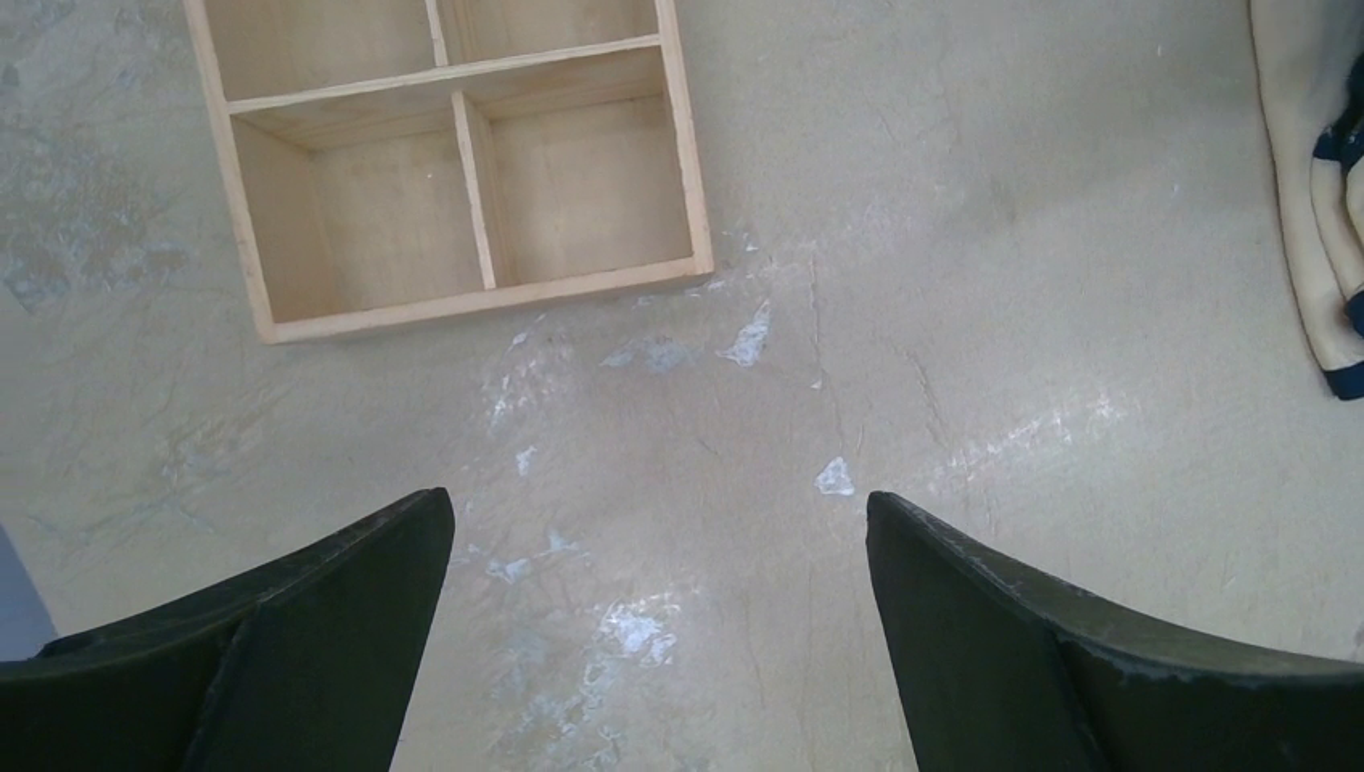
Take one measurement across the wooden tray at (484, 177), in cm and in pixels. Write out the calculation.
Real size ~ 15.9 cm
Opposite edges: (223, 173), (687, 101)
Apparent size = sqrt((687 - 223)**2 + (173 - 101)**2) = 470 px
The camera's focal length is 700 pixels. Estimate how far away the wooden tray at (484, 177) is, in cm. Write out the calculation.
Distance from the camera = focal length * real size / apparent size = 700 * 15.9 / 470 = 23.7 cm
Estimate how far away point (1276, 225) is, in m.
0.297
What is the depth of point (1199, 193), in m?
0.295
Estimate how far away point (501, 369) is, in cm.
29.5
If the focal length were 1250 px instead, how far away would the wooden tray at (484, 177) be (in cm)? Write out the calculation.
Distance from the camera = focal length * real size / apparent size = 1250 * 15.9 / 470 = 42.3 cm
